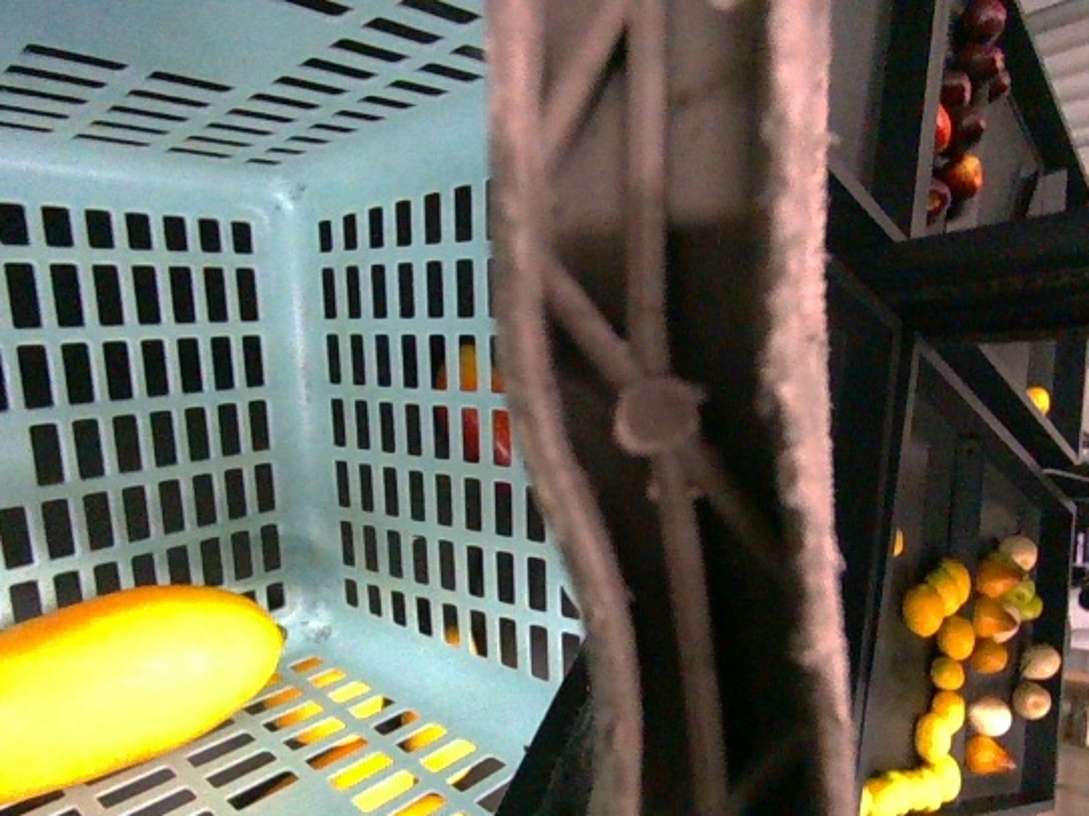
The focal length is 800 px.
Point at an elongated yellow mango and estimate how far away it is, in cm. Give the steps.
Location: (79, 692)
Edges: (66, 610), (118, 768)
Apparent span = √((118 − 66)² + (768 − 610)²) = 166 px
Physical span ≈ 5.6 cm
Depth = focal length × physical span ÷ apparent span = 800 × 5.6 ÷ 166 = 27.0 cm
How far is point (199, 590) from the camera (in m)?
0.29
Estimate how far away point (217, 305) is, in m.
0.31
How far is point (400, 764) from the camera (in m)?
0.28
